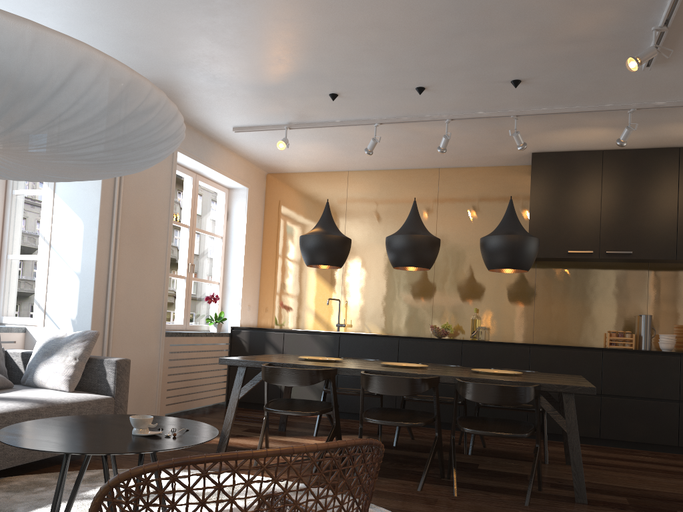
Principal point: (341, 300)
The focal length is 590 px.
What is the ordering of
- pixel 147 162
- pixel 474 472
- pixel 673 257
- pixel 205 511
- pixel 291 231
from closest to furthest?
1. pixel 147 162
2. pixel 205 511
3. pixel 474 472
4. pixel 673 257
5. pixel 291 231

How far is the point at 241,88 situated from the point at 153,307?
2030mm

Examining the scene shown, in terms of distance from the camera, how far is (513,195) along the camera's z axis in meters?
6.36

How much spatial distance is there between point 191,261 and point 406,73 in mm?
3086

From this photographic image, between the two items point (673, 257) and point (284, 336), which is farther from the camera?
point (284, 336)

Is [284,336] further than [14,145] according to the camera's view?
Yes

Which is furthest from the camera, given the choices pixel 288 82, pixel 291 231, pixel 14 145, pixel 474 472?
pixel 291 231

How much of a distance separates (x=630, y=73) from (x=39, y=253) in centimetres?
458

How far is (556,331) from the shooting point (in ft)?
20.1

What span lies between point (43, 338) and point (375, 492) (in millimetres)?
2469

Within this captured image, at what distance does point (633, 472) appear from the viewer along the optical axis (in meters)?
4.33

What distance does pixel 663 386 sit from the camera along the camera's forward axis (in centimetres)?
518

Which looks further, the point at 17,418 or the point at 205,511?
the point at 17,418

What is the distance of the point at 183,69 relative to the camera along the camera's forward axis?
14.3 ft

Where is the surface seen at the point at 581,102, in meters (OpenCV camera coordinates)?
(1.86, -1.54, 4.57)

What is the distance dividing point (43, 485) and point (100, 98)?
2.38m

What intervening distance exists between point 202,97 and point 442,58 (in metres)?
2.06

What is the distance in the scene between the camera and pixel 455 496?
344 cm

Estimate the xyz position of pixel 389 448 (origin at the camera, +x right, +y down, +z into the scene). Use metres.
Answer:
(0.39, 1.18, 4.72)

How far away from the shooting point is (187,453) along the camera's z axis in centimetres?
414

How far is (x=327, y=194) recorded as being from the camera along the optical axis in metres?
7.02

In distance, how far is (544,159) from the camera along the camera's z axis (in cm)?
582

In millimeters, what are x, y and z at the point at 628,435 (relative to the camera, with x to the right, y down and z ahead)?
(2554, 1204, 5245)
